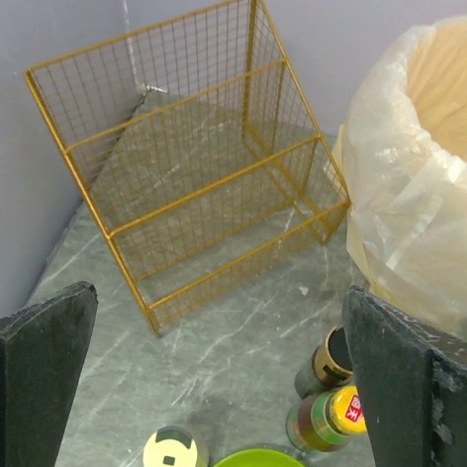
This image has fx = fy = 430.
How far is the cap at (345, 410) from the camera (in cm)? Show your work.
Real span ≈ 3.1 cm
Endpoints: (340, 388), (351, 433)
Span in the image = √((351 − 340)² + (433 − 388)²) = 46 px
Depth = focal length × real span ÷ span in the image = 430 × 3.1 ÷ 46 = 29.0 cm
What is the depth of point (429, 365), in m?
0.083
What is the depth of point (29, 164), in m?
0.500
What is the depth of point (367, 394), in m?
0.120
